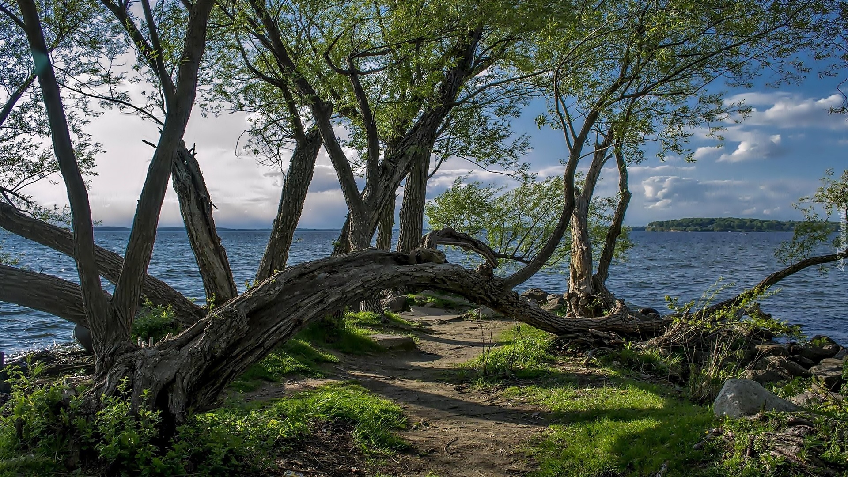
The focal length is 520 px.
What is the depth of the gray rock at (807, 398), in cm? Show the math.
Edges: (793, 403), (817, 394)
Actual size ~ 28.4 cm
Size in pixels = sqrt((817 - 793)**2 + (403 - 394)**2) = 26 px
Depth = focal length * actual size / size in pixels = 520 * 28.4 / 26 = 568.0 cm
